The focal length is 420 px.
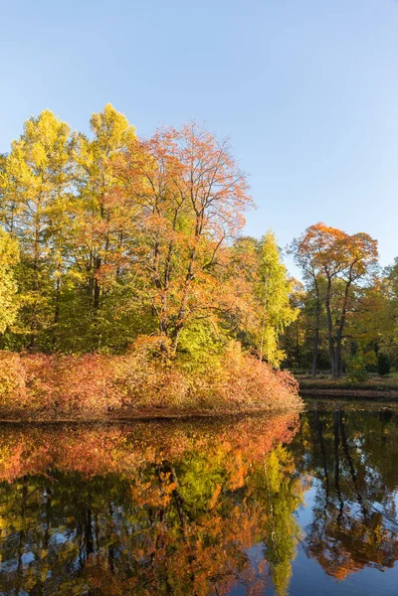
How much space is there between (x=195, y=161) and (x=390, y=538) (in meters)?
17.5

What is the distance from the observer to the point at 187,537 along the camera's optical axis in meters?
5.78

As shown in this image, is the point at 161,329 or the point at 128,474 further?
the point at 161,329

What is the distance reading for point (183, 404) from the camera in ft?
62.9

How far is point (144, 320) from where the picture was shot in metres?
21.1

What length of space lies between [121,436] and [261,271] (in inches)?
669

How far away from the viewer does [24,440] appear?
1278 centimetres

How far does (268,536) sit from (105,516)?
2.52 meters

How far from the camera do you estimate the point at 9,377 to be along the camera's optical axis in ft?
54.0

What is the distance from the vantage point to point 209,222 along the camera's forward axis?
2091 centimetres

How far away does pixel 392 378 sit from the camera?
36.4 meters

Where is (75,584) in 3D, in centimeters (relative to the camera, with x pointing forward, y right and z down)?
(459, -137, 318)

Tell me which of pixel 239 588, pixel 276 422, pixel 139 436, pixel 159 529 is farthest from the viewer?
pixel 276 422

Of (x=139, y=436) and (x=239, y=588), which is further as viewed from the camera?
(x=139, y=436)

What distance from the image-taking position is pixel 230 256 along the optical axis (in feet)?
68.9

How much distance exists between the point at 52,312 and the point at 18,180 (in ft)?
24.0

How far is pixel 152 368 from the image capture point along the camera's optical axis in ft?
62.0

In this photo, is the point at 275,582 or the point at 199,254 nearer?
the point at 275,582

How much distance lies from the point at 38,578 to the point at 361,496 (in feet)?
18.9

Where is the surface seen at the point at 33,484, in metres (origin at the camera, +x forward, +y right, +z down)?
(8.16, -3.26, 3.67)

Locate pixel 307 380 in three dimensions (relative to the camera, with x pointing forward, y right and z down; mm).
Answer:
(36156, 9485, 7233)

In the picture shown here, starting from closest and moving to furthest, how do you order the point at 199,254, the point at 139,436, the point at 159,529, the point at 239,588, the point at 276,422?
the point at 239,588
the point at 159,529
the point at 139,436
the point at 276,422
the point at 199,254

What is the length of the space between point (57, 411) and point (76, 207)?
1122cm
